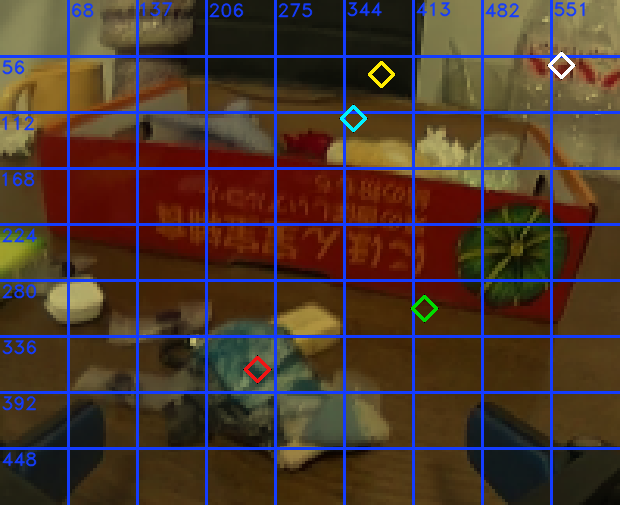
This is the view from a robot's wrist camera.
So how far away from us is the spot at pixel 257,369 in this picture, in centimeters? Roughly 20 cm.
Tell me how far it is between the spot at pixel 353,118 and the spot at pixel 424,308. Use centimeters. Roughly 24 cm.
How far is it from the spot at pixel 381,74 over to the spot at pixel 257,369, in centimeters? Roughly 44 cm.
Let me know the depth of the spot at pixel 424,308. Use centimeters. Roughly 30 cm.
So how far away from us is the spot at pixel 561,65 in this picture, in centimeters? Roughly 56 cm.
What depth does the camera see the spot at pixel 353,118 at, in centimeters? Roughly 49 cm.
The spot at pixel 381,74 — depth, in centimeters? Roughly 56 cm.
